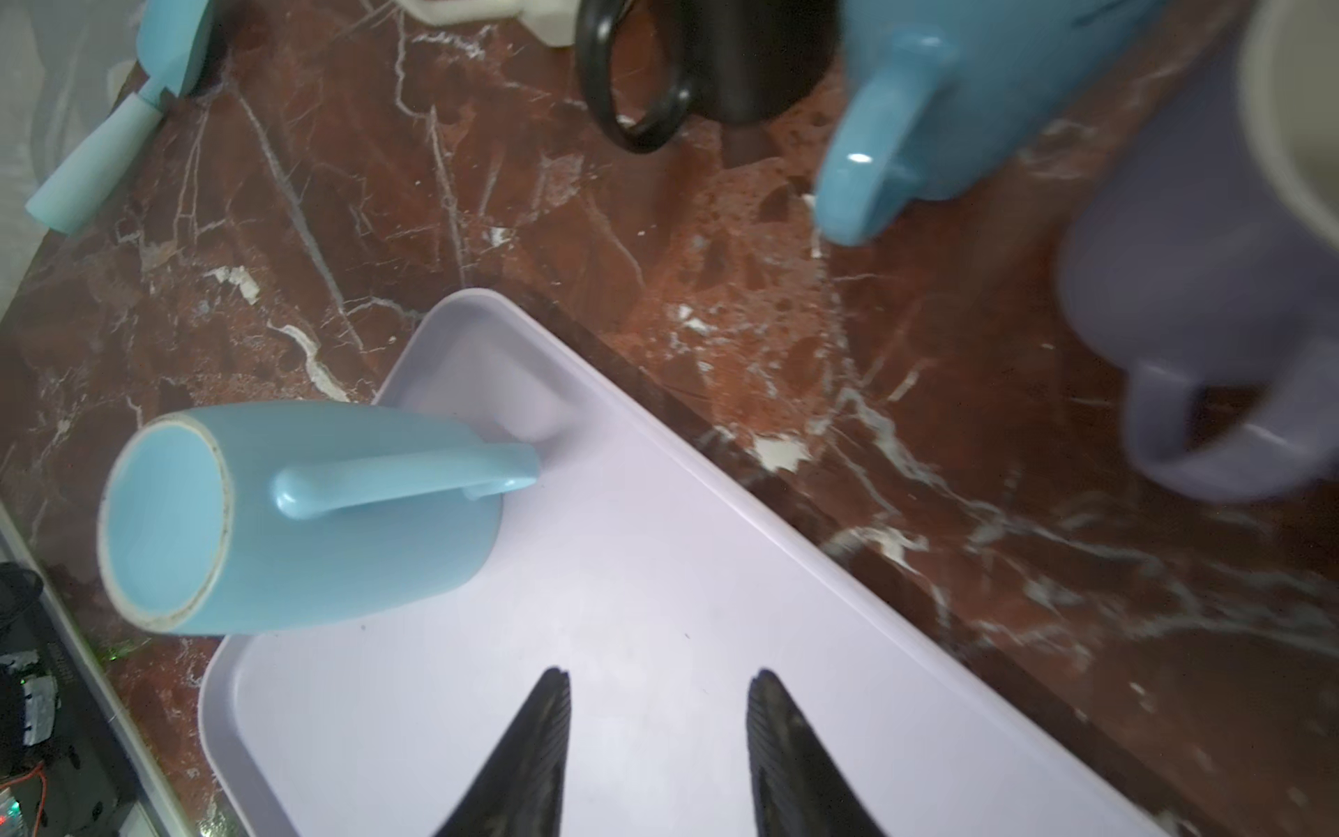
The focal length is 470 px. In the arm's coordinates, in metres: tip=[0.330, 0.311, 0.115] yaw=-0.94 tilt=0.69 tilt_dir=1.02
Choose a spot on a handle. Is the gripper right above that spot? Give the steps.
Handle: pixel (485, 469)
Going straight down, the gripper lands at: (723, 598)
Gap right in the image ≈ -0.076 m
Gap up in the image ≈ 0.047 m
Image right, in the arm's axes = (cos(yaw), sin(yaw)) = (cos(-0.94), sin(-0.94)) = (0.590, -0.808)
Image up, in the arm's axes = (-sin(yaw), cos(yaw)) = (0.808, 0.590)
Move = gap right · image right + gap up · image up = -0.076 · (0.590, -0.808) + 0.047 · (0.808, 0.590) = (-0.007, 0.089) m
Goal = tip + move = (0.330, 0.311) + (-0.007, 0.089) = (0.323, 0.400) m
Distance to move = √((-0.007)² + 0.089²) = 0.089 m
Lined up (within 0.02 m)? 0.089 ≥ 0.02, so no
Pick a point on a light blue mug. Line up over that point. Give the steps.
Light blue mug: pixel (281, 513)
Going straight down, the gripper lands at: (723, 598)
Gap right in the image ≈ -0.111 m
Gap up in the image ≈ 0.033 m
Image right, in the arm's axes = (cos(yaw), sin(yaw)) = (cos(-0.94), sin(-0.94)) = (0.590, -0.808)
Image up, in the arm's axes = (-sin(yaw), cos(yaw)) = (0.808, 0.590)
Move = gap right · image right + gap up · image up = -0.111 · (0.590, -0.808) + 0.033 · (0.808, 0.590) = (-0.039, 0.109) m
Goal = tip + move = (0.330, 0.311) + (-0.039, 0.109) = (0.291, 0.420) m
Distance to move = √((-0.039)² + 0.109²) = 0.116 m
Lined up to begin with (within 0.02 m)? 0.116 ≥ 0.02, so no
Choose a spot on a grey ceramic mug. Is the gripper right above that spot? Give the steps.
Grey ceramic mug: pixel (1201, 248)
Going straight down, the gripper lands at: (723, 598)
Gap right in the image ≈ 0.120 m
Gap up in the image ≈ 0.087 m
Image right, in the arm's axes = (cos(yaw), sin(yaw)) = (cos(-0.94), sin(-0.94)) = (0.590, -0.808)
Image up, in the arm's axes = (-sin(yaw), cos(yaw)) = (0.808, 0.590)
Move = gap right · image right + gap up · image up = 0.120 · (0.590, -0.808) + 0.087 · (0.808, 0.590) = (0.141, -0.046) m
Goal = tip + move = (0.330, 0.311) + (0.141, -0.046) = (0.471, 0.265) m
Distance to move = √(0.141² + (-0.046)²) = 0.148 m
Lined up (within 0.02 m)? 0.148 ≥ 0.02, so no
